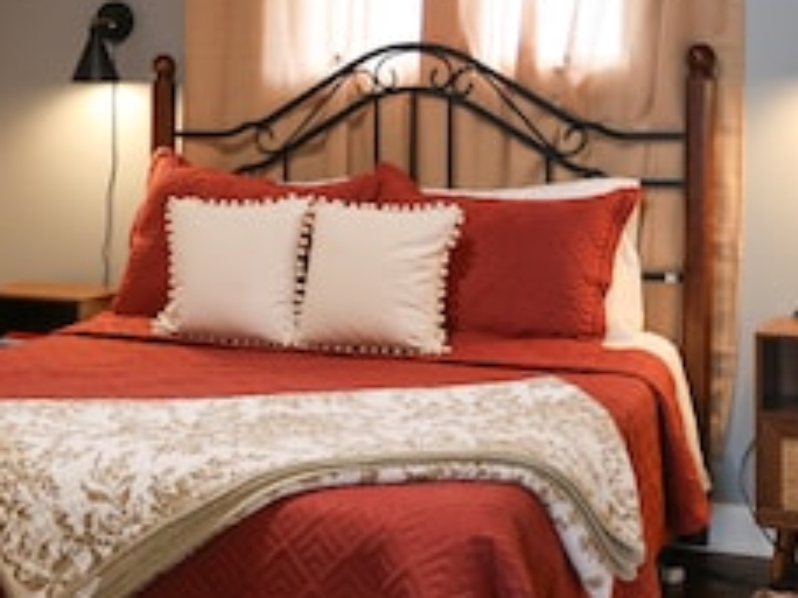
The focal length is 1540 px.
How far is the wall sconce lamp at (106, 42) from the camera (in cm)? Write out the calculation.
Opposite edges: (115, 0), (93, 84)
True size: about 27.8 cm
Apparent size = sqrt((115 - 93)^2 + (84 - 0)^2) = 87 px
Depth = focal length * true size / apparent size = 1540 * 27.8 / 87 = 492.1 cm
